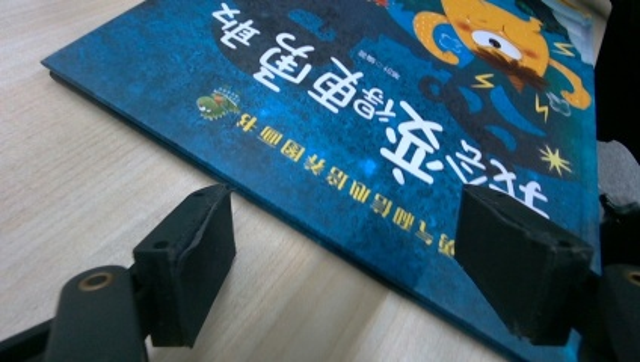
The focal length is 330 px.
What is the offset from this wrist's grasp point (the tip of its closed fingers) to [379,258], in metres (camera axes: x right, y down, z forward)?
(0.011, 0.020, 0.001)

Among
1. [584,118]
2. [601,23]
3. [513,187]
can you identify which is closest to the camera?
[513,187]

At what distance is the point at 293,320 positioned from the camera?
0.103 m

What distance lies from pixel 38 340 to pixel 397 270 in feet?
0.314

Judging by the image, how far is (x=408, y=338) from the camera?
0.363ft

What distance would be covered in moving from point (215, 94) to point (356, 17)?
10.3 cm

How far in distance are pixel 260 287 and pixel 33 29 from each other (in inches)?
5.18

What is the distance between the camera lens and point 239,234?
0.111 m

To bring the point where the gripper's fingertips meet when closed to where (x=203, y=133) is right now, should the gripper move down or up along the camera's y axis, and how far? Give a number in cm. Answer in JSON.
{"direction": "up", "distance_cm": 2.4}

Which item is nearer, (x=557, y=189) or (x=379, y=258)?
(x=379, y=258)

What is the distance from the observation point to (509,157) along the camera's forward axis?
0.155 meters

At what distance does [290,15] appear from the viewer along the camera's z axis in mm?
164

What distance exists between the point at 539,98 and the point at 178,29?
0.193 metres

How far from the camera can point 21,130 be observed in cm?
10.7

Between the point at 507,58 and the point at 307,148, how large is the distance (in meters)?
0.162

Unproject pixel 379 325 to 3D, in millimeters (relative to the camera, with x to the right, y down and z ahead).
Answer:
(20, 48, 110)

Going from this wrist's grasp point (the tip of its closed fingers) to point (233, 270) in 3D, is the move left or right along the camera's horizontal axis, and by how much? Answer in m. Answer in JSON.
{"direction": "left", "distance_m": 0.038}

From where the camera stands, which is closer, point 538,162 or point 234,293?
point 234,293

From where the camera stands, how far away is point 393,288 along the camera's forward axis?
11.7 cm

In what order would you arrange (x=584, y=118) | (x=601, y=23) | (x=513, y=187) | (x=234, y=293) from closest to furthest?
(x=234, y=293) → (x=513, y=187) → (x=584, y=118) → (x=601, y=23)

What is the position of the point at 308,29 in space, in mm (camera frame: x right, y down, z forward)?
(-6, -75, 161)

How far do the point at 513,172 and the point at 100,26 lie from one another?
0.608 feet

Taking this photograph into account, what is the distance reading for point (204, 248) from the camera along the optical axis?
0.071 meters

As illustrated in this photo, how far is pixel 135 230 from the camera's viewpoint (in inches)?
4.04

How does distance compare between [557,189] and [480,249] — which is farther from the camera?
[557,189]

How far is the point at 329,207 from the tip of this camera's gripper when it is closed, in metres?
0.008

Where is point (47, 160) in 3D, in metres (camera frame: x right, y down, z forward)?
(-0.088, -0.007, 0.105)
